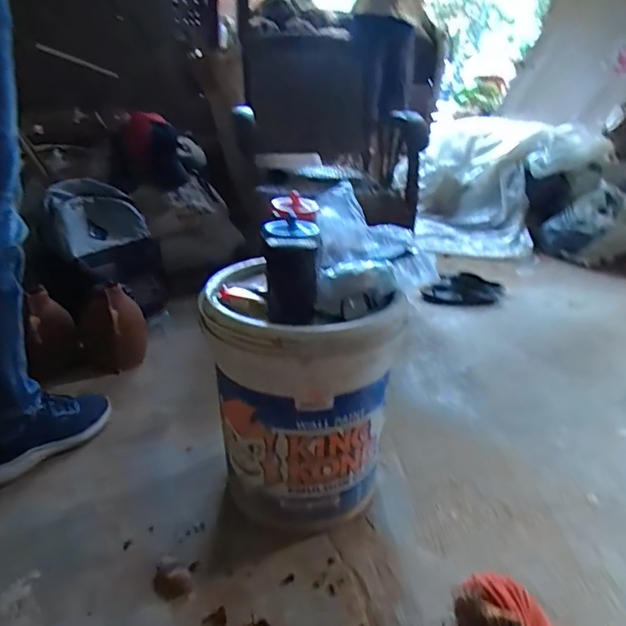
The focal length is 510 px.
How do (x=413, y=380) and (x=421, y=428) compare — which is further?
(x=413, y=380)

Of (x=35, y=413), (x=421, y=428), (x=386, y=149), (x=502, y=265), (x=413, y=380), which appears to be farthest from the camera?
(x=502, y=265)

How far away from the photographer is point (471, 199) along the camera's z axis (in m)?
2.28

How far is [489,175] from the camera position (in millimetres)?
2231

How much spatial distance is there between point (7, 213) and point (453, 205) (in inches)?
76.06

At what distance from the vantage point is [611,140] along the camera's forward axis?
2.02 metres

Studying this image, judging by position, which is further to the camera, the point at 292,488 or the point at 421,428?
the point at 421,428

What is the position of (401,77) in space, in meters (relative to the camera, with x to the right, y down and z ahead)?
(0.425, -1.129, 2.455)

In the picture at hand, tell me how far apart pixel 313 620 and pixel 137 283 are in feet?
3.36

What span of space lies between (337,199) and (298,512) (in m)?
0.51

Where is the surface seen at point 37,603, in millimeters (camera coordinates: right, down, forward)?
(-376, 396, 698)

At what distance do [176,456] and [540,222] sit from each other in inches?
69.10

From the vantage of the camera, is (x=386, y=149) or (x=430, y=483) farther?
(x=386, y=149)

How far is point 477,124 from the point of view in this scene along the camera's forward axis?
8.753ft

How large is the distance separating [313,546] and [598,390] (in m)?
0.80

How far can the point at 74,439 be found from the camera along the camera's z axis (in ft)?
3.20

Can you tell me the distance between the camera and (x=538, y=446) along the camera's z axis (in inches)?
40.29

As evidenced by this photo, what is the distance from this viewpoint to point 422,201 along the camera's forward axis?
2.36 meters

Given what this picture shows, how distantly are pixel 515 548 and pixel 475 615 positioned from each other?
0.688ft

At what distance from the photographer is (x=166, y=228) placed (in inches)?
66.20

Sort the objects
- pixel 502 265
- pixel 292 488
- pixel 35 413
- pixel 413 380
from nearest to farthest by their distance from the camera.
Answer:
pixel 292 488
pixel 35 413
pixel 413 380
pixel 502 265

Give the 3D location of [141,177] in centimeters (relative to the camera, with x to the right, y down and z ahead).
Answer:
(-57.5, -45.4, 171.7)

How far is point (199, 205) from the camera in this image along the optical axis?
171.0 centimetres
